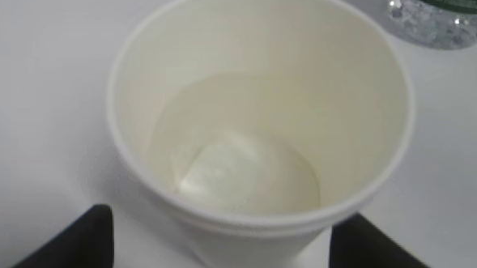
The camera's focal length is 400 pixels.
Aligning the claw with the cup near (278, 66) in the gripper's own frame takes 1.9 centimetres right and 3.9 centimetres up.
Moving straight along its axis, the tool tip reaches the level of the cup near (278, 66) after 3.7 centimetres.
